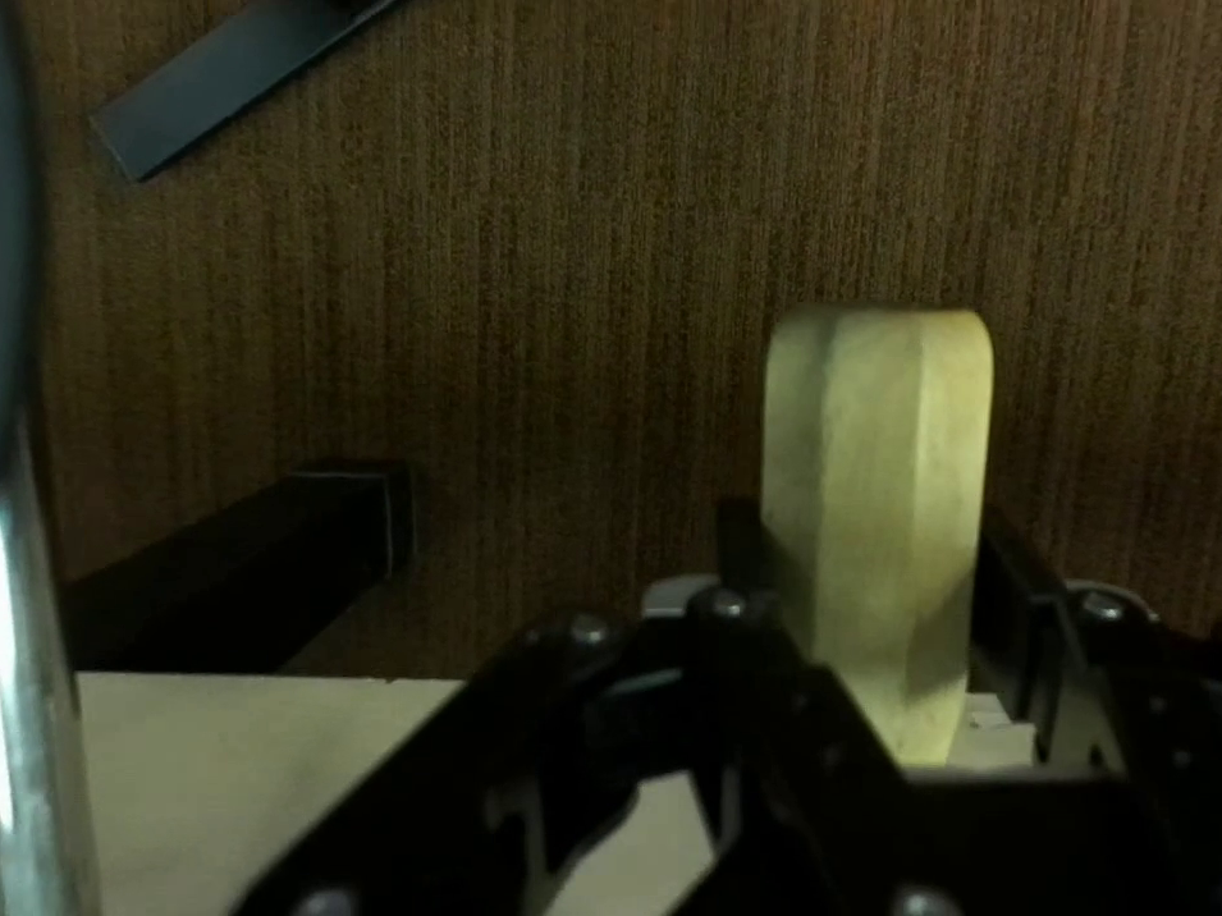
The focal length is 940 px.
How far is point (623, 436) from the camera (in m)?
0.994
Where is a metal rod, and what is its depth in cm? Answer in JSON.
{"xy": [24, 711], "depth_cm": 16.0}
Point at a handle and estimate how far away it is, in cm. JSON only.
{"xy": [877, 444], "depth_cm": 13.1}
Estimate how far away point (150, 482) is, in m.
1.023
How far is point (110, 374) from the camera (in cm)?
100.0
